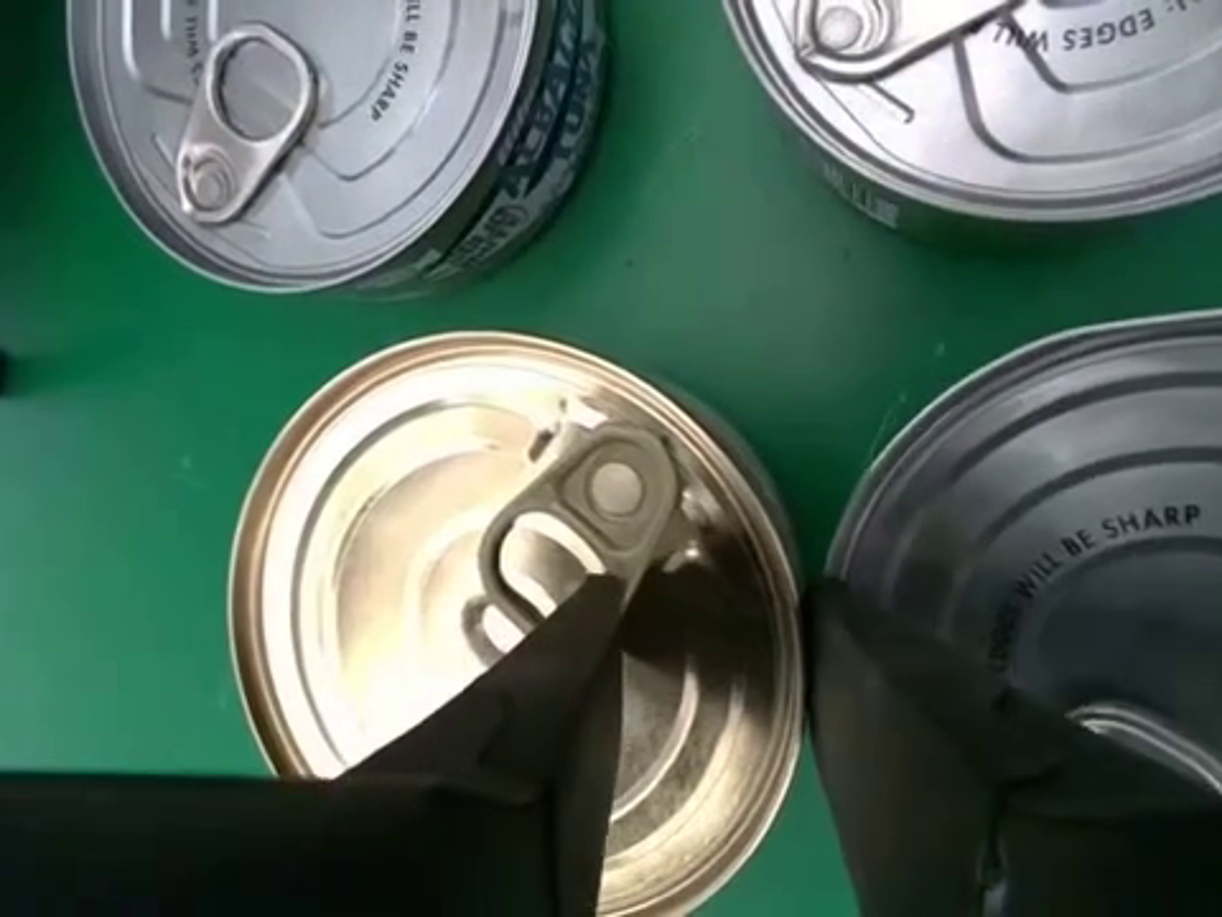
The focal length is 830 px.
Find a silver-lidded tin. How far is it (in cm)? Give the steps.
Location: (342, 141)
Opposite edges: (92, 146), (586, 146)
Size in the image = 586 - 92 = 494 px
Real size ≈ 8.1 cm
Depth = focal length × real size / size in the image = 830 × 8.1 / 494 = 13.6 cm
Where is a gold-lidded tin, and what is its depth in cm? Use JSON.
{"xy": [416, 454], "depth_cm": 11.9}
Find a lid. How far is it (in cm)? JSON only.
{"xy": [1078, 110], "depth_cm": 9.6}
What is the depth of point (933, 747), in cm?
6.6
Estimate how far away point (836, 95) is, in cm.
10.2
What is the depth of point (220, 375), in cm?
17.2
